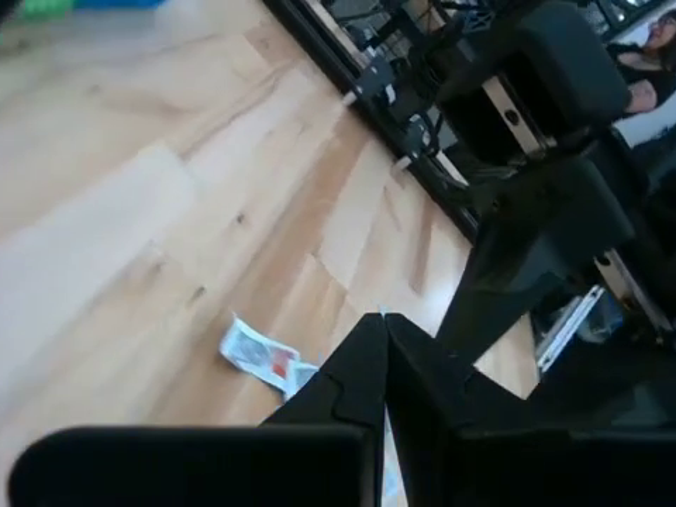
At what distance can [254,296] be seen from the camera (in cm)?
29.1

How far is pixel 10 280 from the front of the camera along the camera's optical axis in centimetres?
19.2

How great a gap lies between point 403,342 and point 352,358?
0.041ft

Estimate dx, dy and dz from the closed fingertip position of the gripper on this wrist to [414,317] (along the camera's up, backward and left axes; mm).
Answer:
(-40, -318, -60)

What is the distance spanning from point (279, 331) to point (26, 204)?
0.500ft

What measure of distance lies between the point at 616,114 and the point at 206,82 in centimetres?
31.9

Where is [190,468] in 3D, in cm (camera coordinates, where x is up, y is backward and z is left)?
(-1.7, -3.5, 1.2)

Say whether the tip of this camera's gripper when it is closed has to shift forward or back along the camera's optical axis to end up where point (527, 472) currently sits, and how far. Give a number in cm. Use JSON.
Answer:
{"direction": "back", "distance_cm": 6.9}

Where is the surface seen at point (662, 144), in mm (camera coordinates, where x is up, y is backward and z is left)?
(40, -165, -119)

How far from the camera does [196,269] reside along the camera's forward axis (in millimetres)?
268

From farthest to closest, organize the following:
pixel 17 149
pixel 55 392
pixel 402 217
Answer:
pixel 402 217 → pixel 17 149 → pixel 55 392

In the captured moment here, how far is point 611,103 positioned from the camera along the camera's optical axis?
133 millimetres

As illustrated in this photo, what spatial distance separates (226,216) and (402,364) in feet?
0.812

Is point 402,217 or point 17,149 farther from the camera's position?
point 402,217

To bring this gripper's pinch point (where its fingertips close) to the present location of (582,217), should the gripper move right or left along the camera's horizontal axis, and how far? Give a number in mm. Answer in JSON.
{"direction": "right", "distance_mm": 63}

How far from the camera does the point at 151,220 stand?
262 mm

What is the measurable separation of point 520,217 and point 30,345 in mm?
198

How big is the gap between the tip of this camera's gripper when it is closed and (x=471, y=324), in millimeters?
44

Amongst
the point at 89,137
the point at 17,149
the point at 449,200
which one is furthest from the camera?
the point at 449,200

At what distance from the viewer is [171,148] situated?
30.3 centimetres

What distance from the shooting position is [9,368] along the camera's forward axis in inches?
6.95

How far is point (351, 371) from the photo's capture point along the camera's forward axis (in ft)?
0.242

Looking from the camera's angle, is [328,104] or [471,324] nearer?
[471,324]

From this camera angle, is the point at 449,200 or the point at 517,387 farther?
the point at 449,200

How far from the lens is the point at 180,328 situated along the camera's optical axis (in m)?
0.241

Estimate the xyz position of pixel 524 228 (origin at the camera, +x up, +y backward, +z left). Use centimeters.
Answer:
(0.8, -15.6, -6.4)

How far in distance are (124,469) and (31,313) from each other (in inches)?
7.59
